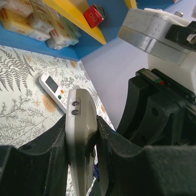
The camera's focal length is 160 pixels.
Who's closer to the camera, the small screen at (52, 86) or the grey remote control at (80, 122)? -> the grey remote control
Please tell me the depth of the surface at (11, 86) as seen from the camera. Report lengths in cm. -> It's 29.4 cm away.
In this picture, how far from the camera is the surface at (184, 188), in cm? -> Looks like 3.0 cm.
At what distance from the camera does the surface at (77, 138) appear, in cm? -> About 9.6 cm from the camera.
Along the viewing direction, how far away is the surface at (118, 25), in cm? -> About 60.2 cm.
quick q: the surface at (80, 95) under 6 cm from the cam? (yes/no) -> no
